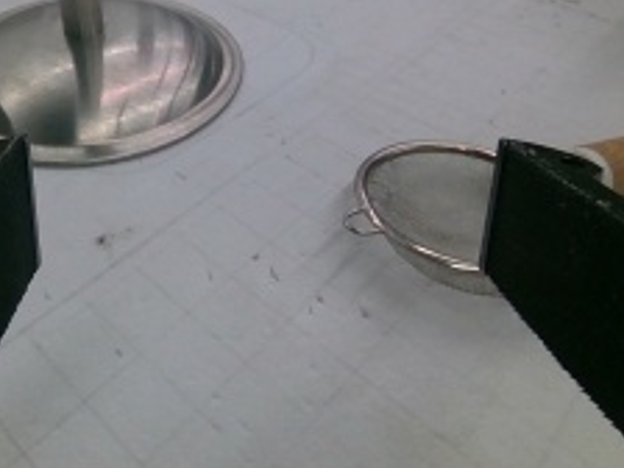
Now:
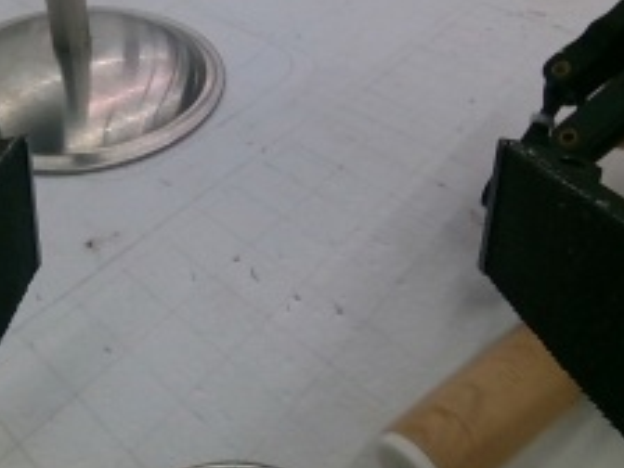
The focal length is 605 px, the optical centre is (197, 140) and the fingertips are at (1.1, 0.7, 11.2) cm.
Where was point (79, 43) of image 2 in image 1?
[91, 29]
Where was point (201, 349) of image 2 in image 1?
[219, 354]
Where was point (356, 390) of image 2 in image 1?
[384, 400]
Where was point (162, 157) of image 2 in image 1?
[178, 149]
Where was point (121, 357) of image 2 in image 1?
[133, 361]
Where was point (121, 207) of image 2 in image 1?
[134, 201]
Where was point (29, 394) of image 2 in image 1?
[35, 399]
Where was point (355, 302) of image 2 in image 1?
[382, 305]
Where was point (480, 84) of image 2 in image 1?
[511, 75]
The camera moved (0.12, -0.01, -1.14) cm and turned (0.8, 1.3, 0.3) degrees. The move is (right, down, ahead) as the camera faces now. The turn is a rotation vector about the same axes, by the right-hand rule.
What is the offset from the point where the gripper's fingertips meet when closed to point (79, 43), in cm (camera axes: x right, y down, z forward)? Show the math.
Same point in image 1: (91, 29)
Lens distortion: small
Corrected for the turn = (91, 29) rotated by (-0.8, -1.3, -0.3) degrees = (77, 38)
Shift in y = 38 - 43 = -5 px, too small to triangulate
Depth: about 28.7 cm
Right of the camera = (x - centre x) * depth / focal length = (79 - 197) * 28.7 / 605 = -5.6 cm
Down from the camera = (y - centre y) * depth / focal length = (43 - 140) * 28.7 / 605 = -4.6 cm
From the fingertips = (right, down, depth) - fingertips = (-5.6, -4.6, 28.7) - (1.1, 0.7, 11.2) = (-6.7, -5.3, 17.5) cm
Is that point where the fingertips would close? no
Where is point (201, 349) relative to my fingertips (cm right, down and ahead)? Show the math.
Same point in image 1: (219, 354)
Lens distortion: small
Corrected for the turn = (219, 354) rotated by (-0.8, -1.3, -0.3) degrees = (206, 363)
Shift in y = 363 - 349 = 14 px
Pixels from centre = 363 - 140 = 223 px
Depth = (focal length * move down - pixels from centre * move ahead) / shift = (605 * (-0.01) - 223 * (-1.14)) / 14 = (-6.05 - (-254.22)) / 14 = 248.17 / 14 = 17.7 cm
Right of the camera = (x - centre x) * depth / focal length = (201 - 197) * 17.7 / 605 = 0.1 cm
Down from the camera = (y - centre y) * depth / focal length = (349 - 140) * 17.7 / 605 = 6.1 cm
From the fingertips = (right, down, depth) - fingertips = (0.1, 6.1, 17.7) - (1.1, 0.7, 11.2) = (-1.0, 5.4, 6.5) cm
Is that point where the fingertips would close? no
